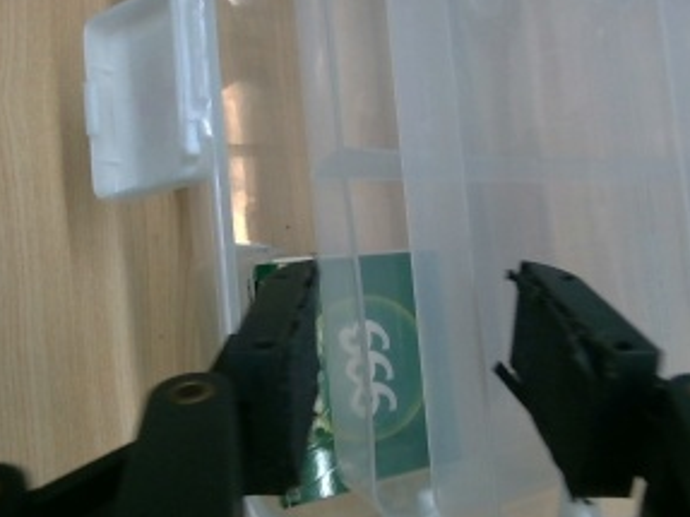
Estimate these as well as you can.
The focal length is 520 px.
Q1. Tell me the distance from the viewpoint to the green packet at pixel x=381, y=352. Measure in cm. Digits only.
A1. 19.4

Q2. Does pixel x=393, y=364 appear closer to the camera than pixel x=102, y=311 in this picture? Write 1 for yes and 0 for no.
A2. 1

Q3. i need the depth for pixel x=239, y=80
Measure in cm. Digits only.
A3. 27.6

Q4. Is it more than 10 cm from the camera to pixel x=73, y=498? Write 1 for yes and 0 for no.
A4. 0

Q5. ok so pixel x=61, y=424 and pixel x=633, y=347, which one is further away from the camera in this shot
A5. pixel x=61, y=424

